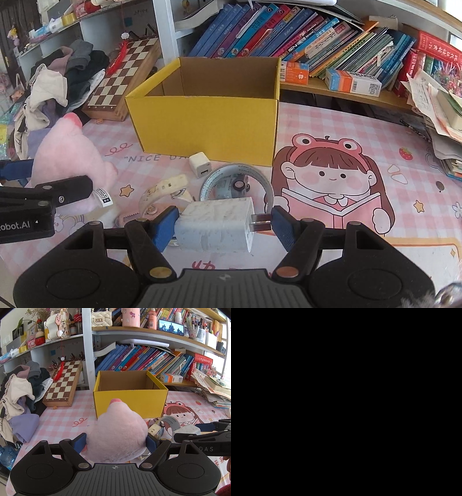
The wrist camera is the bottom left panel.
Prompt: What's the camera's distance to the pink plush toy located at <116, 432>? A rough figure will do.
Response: It's 11 centimeters away.

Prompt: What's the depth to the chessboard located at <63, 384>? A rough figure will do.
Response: Somewhere near 45 centimeters.

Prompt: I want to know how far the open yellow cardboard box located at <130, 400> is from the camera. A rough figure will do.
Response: About 33 centimeters.

